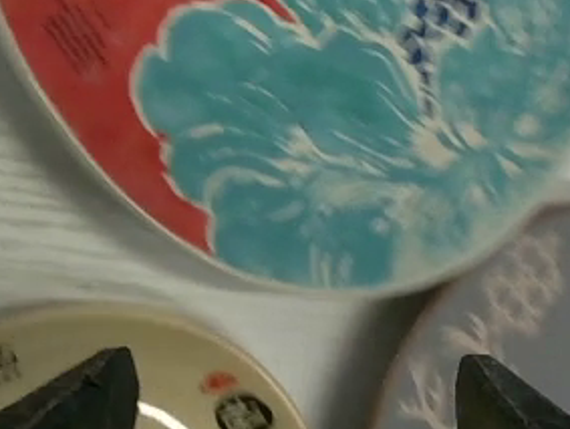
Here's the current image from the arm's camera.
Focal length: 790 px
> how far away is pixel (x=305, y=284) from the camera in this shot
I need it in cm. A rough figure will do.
Looks like 23 cm.
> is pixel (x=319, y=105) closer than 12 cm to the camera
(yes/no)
no
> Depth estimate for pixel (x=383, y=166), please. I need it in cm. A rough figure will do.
It's 25 cm away.
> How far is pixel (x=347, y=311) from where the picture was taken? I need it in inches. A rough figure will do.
Its depth is about 10 in.
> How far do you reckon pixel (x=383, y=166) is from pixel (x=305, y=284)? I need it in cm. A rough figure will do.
Close to 5 cm.
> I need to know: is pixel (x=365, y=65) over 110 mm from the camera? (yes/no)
yes
